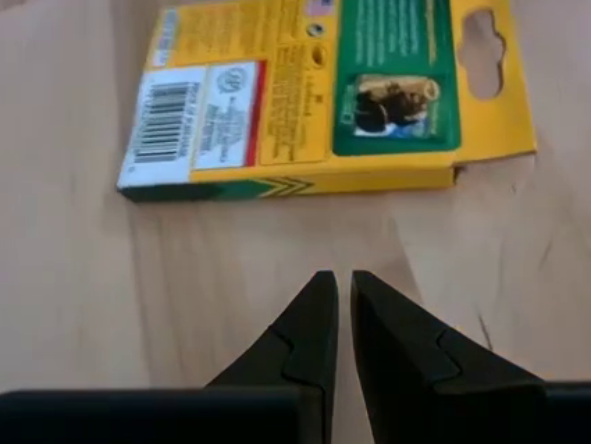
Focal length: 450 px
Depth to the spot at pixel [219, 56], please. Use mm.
143
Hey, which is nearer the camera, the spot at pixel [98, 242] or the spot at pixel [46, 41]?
spot at pixel [98, 242]
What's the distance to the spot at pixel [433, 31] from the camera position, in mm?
128
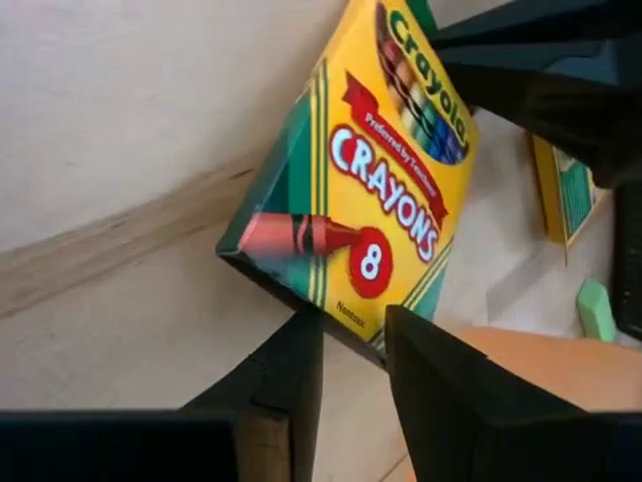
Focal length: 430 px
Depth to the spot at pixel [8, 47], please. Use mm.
80
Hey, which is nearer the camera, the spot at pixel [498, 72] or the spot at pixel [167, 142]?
spot at pixel [167, 142]
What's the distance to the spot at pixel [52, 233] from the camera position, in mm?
88
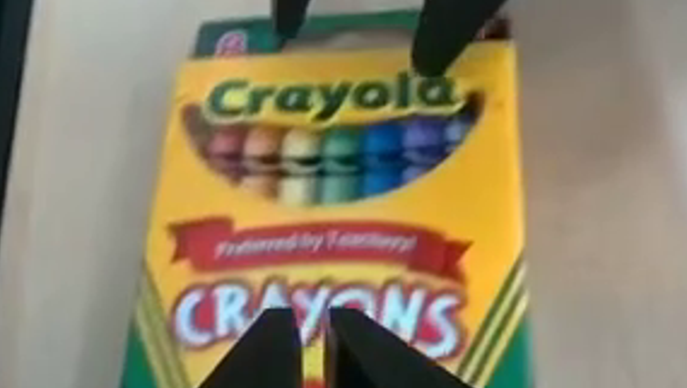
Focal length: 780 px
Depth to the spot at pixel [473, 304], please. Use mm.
131
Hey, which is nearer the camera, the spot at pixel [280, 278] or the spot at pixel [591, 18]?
spot at pixel [280, 278]
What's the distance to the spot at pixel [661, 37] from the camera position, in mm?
171
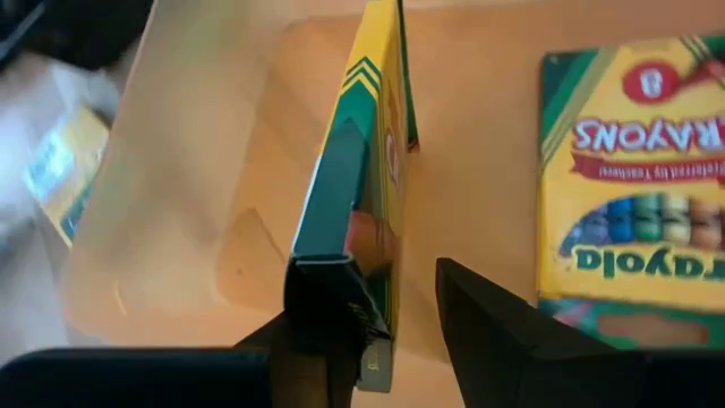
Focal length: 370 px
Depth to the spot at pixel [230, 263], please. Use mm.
192
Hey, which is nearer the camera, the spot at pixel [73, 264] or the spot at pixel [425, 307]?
spot at pixel [425, 307]
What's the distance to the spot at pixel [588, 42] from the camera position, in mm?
159
